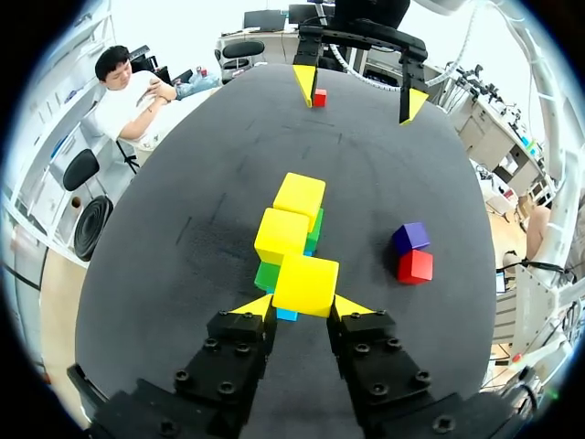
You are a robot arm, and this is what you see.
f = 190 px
At what distance from the camera does the spot at pixel <230, 88> appear (centimetres)? Round it.
approx. 40 cm

How far off is the green cube at <267, 275> from the spot at pixel <263, 83> (centimetres)? Round it.
approx. 50 cm

Depth estimate for the green cube at <267, 275>, please. I need it in centimetres. Round it.
approx. 14 cm

From the camera, how far is the spot at pixel <324, 70> (centimetres)? Round it.
approx. 48 cm

